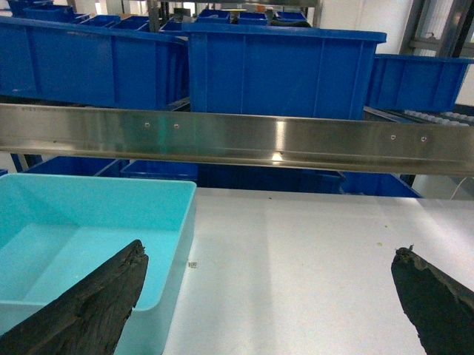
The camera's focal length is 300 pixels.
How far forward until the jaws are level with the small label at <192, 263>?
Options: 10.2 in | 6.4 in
10.2 in
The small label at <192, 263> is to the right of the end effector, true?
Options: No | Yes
No
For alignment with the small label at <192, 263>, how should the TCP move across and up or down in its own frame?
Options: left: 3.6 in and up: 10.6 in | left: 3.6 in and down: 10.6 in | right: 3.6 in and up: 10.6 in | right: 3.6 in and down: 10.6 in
left: 3.6 in and down: 10.6 in
